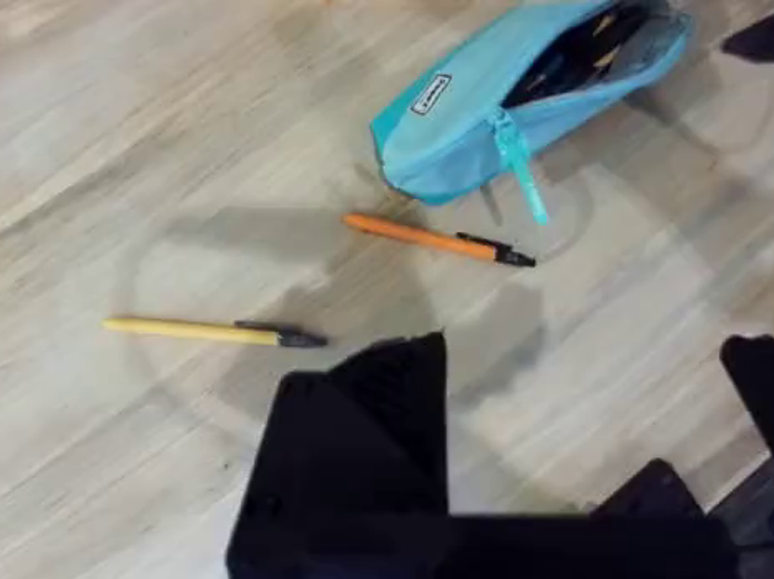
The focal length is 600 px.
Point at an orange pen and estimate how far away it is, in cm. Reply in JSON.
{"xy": [437, 241], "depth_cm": 44.4}
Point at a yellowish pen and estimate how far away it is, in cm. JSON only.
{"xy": [213, 332], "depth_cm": 41.7}
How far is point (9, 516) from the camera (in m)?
0.400
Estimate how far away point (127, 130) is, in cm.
40.3
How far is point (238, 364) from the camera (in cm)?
42.7
